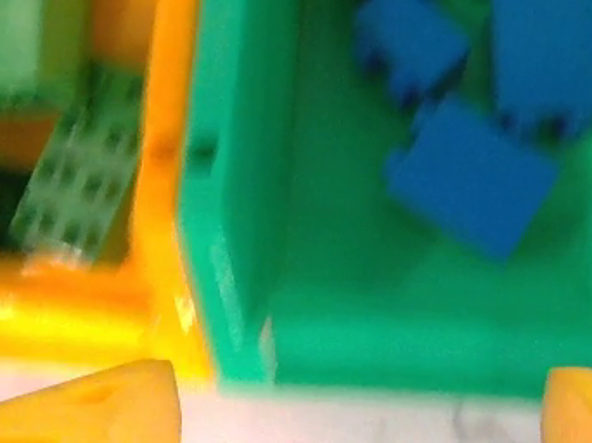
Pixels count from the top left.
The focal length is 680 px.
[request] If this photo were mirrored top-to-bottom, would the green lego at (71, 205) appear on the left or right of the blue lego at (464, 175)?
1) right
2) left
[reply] 2
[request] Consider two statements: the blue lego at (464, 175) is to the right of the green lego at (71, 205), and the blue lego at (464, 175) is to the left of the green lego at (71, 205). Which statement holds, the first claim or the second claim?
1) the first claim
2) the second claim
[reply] 1
